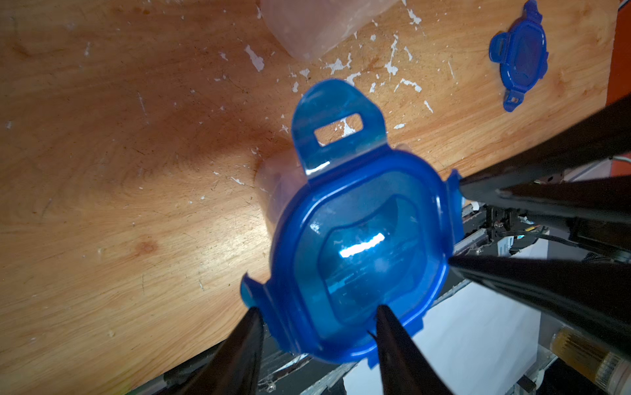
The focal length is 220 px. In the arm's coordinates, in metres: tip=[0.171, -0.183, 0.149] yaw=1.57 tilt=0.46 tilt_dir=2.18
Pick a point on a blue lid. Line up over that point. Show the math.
Blue lid: pixel (518, 47)
Where the gripper would land: (267, 218)
Gap right in the image ≈ 0.332 m
Gap up in the image ≈ 0.182 m
Image right, in the arm's axes = (cos(yaw), sin(yaw)) = (cos(1.57), sin(1.57)) = (0.001, 1.000)
Image up, in the arm's axes = (-sin(yaw), cos(yaw)) = (-1.000, 0.001)
Move = gap right × image right + gap up × image up = 0.332 × (0.001, 1.000) + 0.182 × (-1.000, 0.001) = (-0.182, 0.332) m
Target = tip + move = (0.171, -0.183) + (-0.182, 0.332) = (-0.011, 0.149) m
Length of the move = √((-0.182)² + 0.332²) = 0.379 m
Lined up to begin with (within 0.02 m)? 0.379 ≥ 0.02, so no
